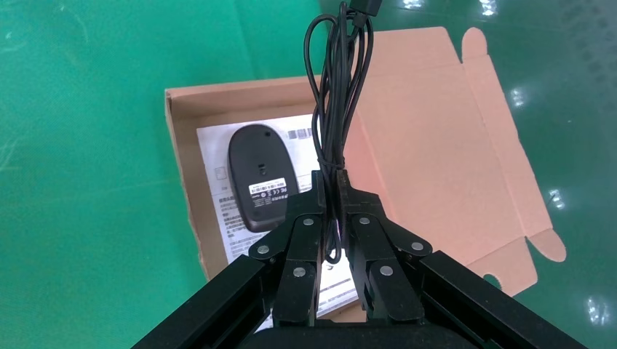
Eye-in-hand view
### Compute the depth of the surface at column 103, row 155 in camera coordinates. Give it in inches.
roughly 10.4 inches

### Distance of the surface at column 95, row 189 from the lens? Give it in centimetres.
roughly 25.8 centimetres

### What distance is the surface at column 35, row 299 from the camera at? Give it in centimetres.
roughly 22.7 centimetres

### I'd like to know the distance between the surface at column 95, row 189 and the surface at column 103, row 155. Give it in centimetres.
roughly 2.9 centimetres

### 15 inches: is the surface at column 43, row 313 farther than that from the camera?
no

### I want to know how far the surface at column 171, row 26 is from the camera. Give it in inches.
roughly 12.4 inches

